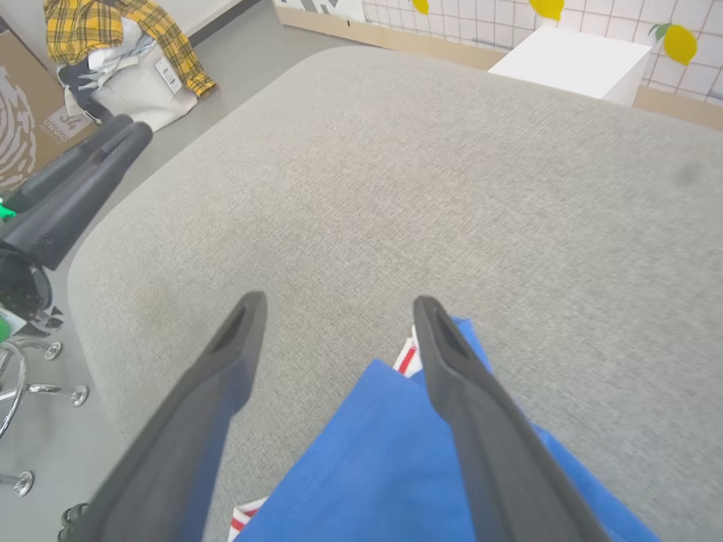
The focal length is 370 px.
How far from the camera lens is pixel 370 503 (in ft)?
0.620

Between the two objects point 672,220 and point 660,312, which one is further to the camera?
point 672,220

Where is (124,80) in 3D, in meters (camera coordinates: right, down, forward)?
(-0.859, -0.698, 1.252)

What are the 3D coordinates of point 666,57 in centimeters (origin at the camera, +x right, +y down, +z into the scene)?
(54.6, -38.3, 69.1)

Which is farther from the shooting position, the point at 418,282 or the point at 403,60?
the point at 403,60

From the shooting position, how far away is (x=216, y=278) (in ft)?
1.059

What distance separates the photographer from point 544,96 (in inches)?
14.25

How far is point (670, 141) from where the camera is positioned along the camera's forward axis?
29.9cm

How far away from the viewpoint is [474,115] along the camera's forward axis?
0.360 m

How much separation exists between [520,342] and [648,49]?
770 mm

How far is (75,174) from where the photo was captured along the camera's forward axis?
161 millimetres

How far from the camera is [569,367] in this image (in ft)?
0.708

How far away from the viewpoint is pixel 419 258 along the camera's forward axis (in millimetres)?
277

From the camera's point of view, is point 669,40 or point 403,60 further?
point 669,40

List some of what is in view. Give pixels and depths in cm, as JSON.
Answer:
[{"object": "blue cloth", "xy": [370, 452], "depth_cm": 19.6}]

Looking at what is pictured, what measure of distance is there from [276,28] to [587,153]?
172.1 centimetres

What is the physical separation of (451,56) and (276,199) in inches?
35.84

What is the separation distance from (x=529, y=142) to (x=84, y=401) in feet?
3.299
